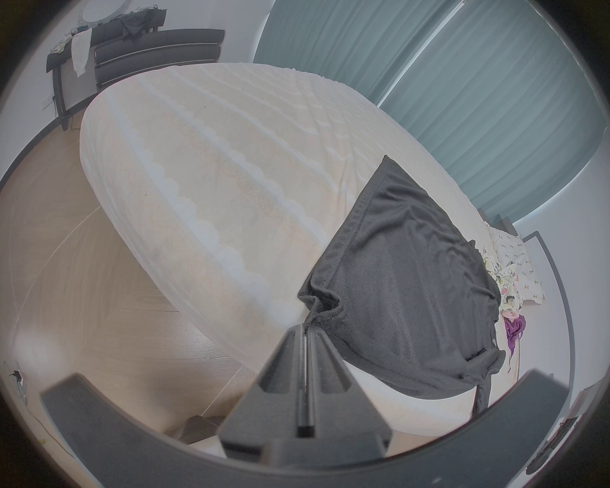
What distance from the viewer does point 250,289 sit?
4.41 inches

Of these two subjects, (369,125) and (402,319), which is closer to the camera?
(402,319)

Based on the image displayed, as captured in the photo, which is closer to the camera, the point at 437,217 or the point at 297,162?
the point at 297,162

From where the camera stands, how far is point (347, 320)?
123mm

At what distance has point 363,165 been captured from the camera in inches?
10.51

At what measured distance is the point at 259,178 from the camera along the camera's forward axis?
0.518ft

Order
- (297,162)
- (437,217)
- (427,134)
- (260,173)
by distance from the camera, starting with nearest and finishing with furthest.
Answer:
(260,173) < (297,162) < (437,217) < (427,134)

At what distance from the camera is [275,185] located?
0.530 feet

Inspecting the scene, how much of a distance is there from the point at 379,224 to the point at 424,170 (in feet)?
1.802

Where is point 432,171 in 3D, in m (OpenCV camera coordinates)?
(0.572, -0.322, 0.584)

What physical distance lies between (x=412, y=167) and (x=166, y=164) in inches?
23.03

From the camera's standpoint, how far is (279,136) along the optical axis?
0.685ft

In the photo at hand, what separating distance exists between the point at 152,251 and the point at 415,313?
273 mm

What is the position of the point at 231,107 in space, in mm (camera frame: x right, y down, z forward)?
(-114, -215, 202)

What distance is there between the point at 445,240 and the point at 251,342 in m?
0.372

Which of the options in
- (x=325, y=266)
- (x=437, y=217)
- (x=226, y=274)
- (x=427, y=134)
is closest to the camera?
(x=226, y=274)

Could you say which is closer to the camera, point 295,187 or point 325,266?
point 325,266

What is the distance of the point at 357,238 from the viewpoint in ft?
0.547

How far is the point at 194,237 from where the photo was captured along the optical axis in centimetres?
11.2

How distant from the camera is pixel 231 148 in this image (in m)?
0.161

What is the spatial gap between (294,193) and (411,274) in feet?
0.577

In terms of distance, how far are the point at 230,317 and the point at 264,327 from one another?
25 millimetres

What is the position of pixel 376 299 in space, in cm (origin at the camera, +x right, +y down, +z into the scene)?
(7.0, 5.3, 14.7)
